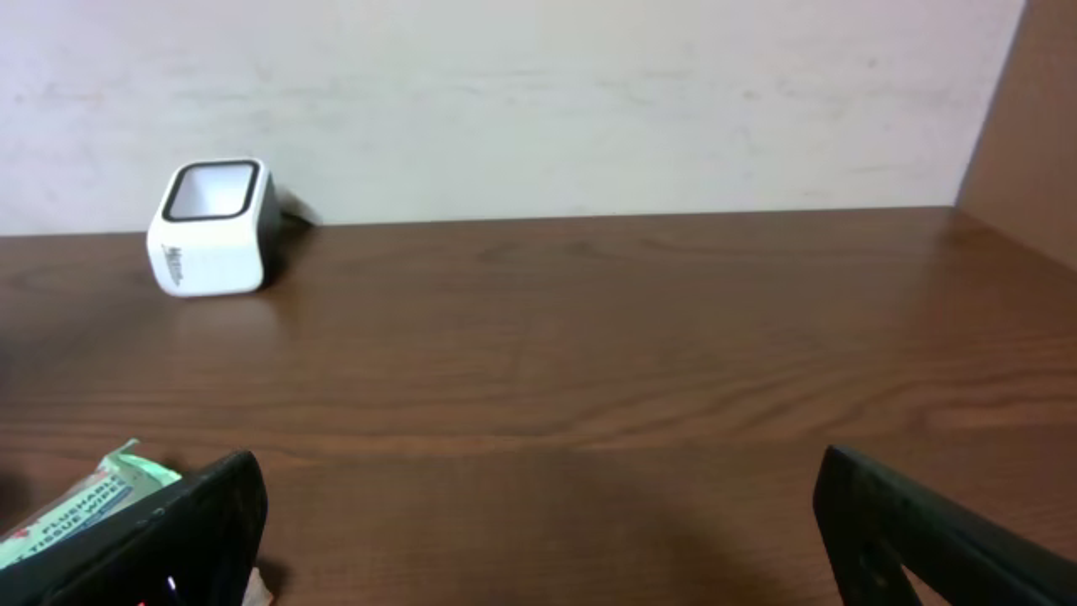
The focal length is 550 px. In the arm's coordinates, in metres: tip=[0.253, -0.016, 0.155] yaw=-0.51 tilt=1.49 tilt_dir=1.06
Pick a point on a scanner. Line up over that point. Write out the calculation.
Scanner: at (212, 226)
Where the gripper would land: below the picture
Gap right in the picture ~ -0.266 m
Gap up in the picture ~ 0.347 m
Picture right, in the arm's axes = (cos(yaw), sin(yaw)) = (cos(-0.51), sin(-0.51)) = (0.873, -0.488)
Picture up, in the arm's axes = (-sin(yaw), cos(yaw)) = (0.488, 0.873)
Move = gap right * picture right + gap up * picture up = -0.266 * (0.873, -0.488) + 0.347 * (0.488, 0.873) = (-0.063, 0.433) m
New position = tip + move = (0.253, -0.016) + (-0.063, 0.433) = (0.190, 0.417) m
Distance to move = sqrt((-0.063)**2 + 0.433**2) = 0.438 m
Already lined up (within 0.02 m)? 0.438 >= 0.02, so no
